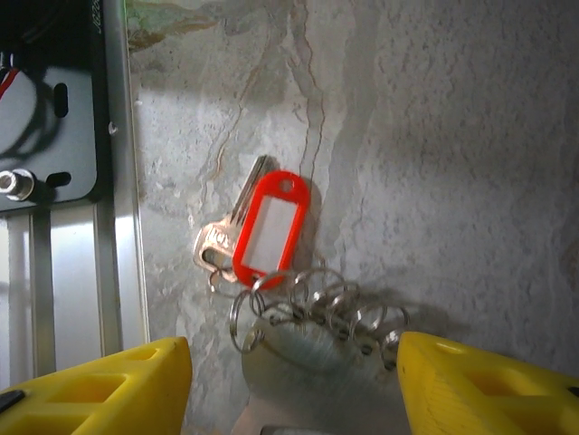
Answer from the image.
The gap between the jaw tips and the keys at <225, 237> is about 64 millimetres.
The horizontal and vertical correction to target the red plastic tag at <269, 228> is 9 millimetres left and 7 millimetres up.
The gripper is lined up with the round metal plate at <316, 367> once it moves 9 millimetres right and 38 millimetres down.
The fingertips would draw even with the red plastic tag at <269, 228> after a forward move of 59 millimetres.
